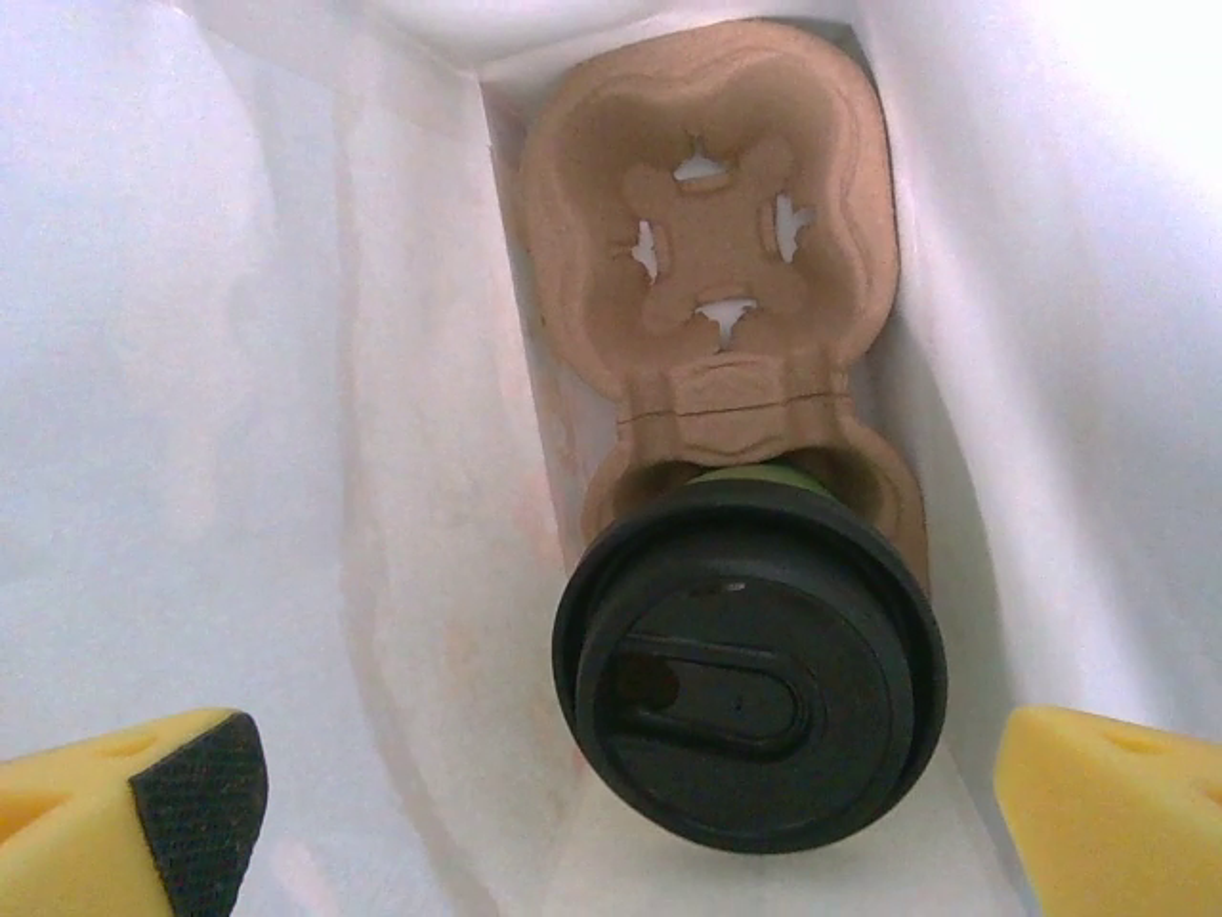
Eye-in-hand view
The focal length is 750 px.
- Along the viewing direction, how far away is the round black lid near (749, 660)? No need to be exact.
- ~16 centimeters
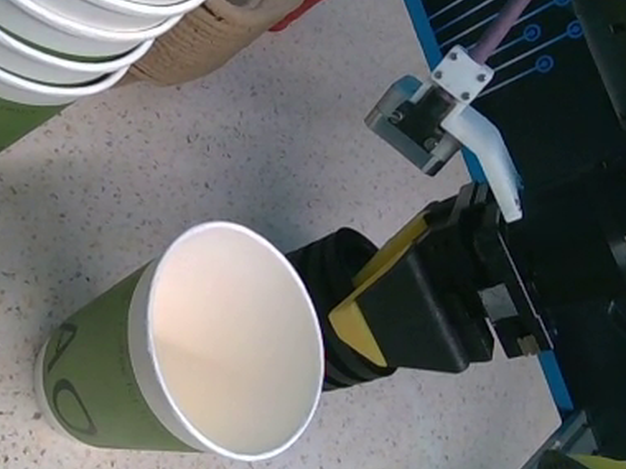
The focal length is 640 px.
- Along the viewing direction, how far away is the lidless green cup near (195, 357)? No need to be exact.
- ~29 centimeters
